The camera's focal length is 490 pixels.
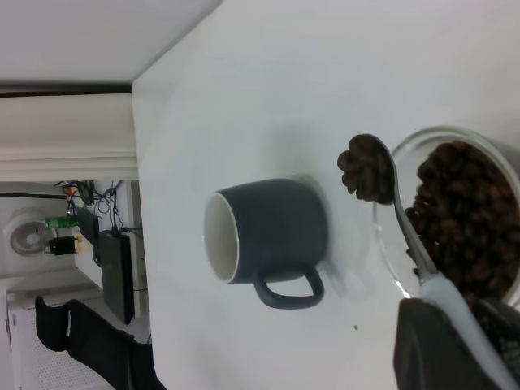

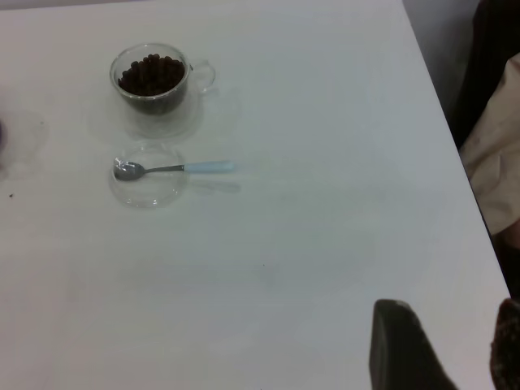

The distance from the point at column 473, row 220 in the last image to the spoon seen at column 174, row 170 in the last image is 33.1cm.
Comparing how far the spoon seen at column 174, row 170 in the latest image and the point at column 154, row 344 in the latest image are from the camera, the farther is the spoon seen at column 174, row 170 in the latest image.
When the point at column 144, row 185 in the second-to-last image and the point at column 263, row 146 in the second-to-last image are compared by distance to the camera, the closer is the point at column 263, row 146 in the second-to-last image.
